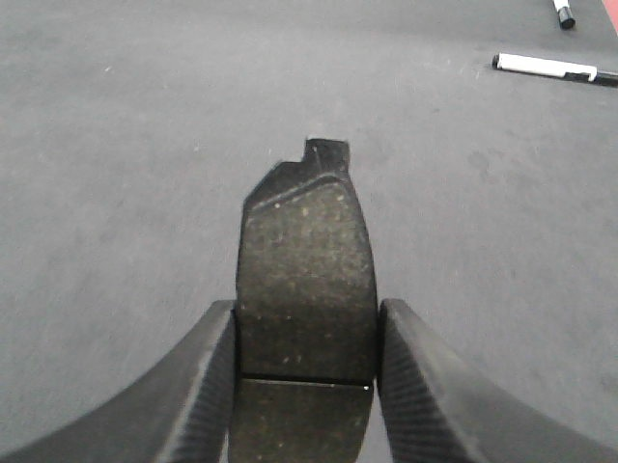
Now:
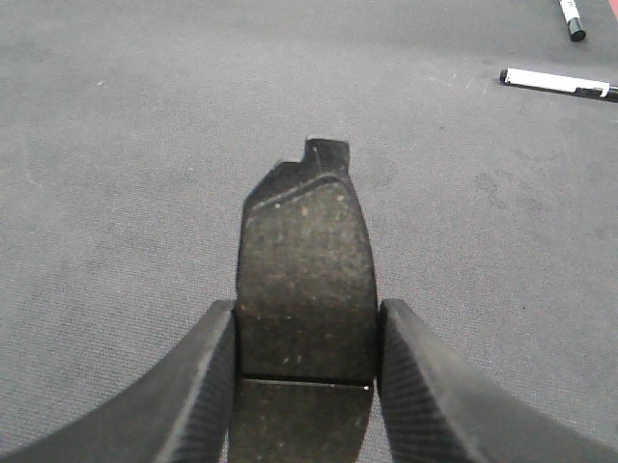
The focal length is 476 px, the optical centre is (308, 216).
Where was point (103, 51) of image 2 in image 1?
[109, 39]
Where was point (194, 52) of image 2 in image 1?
[197, 40]
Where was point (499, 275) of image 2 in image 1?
[491, 244]
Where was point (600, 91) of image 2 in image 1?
[587, 75]
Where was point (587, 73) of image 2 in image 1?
[576, 59]
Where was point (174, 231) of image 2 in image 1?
[182, 206]
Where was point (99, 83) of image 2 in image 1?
[106, 69]
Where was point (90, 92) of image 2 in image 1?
[97, 77]
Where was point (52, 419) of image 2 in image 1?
[72, 373]
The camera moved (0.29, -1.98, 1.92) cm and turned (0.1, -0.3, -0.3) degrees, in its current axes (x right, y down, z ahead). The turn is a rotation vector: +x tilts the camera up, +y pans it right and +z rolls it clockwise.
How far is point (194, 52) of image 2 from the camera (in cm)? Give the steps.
Match in image 1: (197, 40)
Lens distortion: small
Corrected for the turn = (197, 40) rotated by (-0.1, 0.3, 0.3) degrees = (201, 41)
Disparity in y = 41 - 52 = -11 px
Pixels from centre = 41 - 216 = -175 px
Depth = (focal length * move down - pixels from centre * move ahead) / disparity = (476 * (-1.98) - (-175) * 1.92) / (-11) = (-942.48 - (-336)) / (-11) = -606.48 / (-11) = 55.1 cm
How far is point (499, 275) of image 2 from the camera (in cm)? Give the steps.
Match in image 1: (491, 244)
Lens distortion: small
Corrected for the turn = (491, 244) rotated by (-0.1, 0.3, 0.3) degrees = (494, 246)
Disparity in y = 246 - 275 = -29 px
Pixels from centre = 246 - 216 = 30 px
Depth = (focal length * move down - pixels from centre * move ahead) / disparity = (476 * (-1.98) - 30 * 1.92) / (-29) = (-942.48 - 57.6) / (-29) = -1000.08 / (-29) = 34.5 cm
